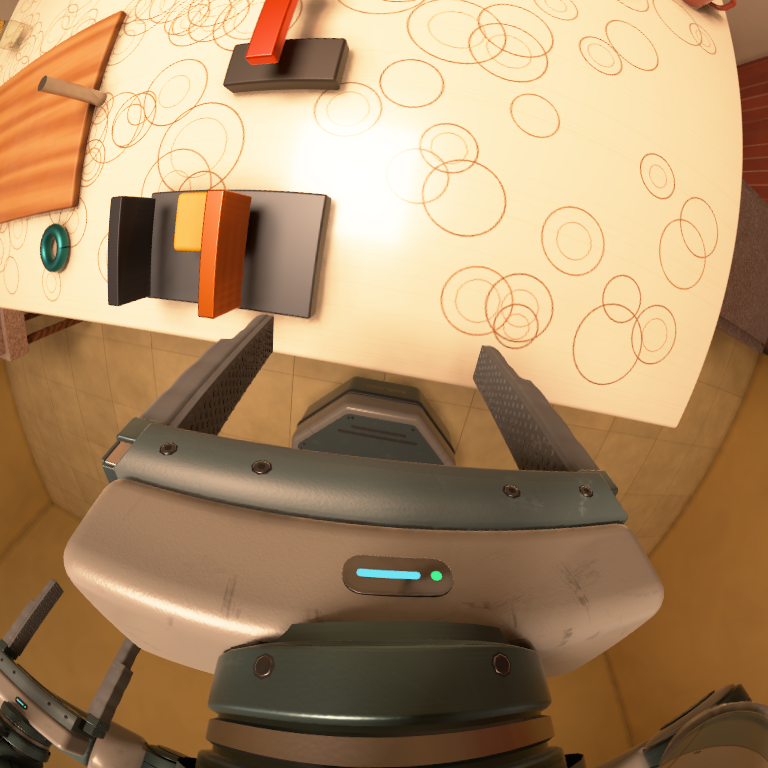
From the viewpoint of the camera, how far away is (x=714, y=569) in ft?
3.45

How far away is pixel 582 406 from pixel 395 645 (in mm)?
440

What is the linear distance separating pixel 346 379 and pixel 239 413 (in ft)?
1.62

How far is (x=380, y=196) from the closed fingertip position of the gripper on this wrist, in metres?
0.20

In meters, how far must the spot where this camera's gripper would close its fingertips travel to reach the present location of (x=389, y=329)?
0.17

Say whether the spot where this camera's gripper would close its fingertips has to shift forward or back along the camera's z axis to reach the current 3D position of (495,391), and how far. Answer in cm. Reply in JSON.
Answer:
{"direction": "back", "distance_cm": 2.9}

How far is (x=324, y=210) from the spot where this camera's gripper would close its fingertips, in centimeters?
18.1

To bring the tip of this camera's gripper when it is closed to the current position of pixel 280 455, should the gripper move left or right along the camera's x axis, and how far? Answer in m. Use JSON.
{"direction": "left", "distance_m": 0.020}

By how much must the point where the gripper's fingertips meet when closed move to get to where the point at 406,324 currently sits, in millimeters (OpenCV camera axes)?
(29, -42, 158)

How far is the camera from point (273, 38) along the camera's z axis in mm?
182

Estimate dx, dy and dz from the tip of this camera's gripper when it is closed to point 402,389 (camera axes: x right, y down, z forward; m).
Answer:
(0.068, 0.041, 0.958)

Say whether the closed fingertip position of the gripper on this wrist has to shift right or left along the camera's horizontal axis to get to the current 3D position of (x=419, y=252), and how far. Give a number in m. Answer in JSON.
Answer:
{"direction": "right", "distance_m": 0.041}

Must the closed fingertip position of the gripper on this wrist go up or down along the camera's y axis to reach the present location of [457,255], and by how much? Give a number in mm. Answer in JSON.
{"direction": "up", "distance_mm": 111}

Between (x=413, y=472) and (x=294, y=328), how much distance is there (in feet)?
1.07

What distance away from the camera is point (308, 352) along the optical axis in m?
0.38

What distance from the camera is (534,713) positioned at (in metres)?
0.03

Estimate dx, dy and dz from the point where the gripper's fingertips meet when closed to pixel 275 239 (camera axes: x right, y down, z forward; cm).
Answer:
(-10.5, -12.3, 10.3)

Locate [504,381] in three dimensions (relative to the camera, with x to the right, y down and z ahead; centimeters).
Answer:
(6.1, -0.1, 16.7)

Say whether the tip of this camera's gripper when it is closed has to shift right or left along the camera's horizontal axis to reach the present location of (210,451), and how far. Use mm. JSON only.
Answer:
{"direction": "left", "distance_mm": 36}

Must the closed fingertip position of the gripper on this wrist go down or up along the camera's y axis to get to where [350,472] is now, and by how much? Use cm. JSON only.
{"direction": "down", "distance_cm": 4.2}
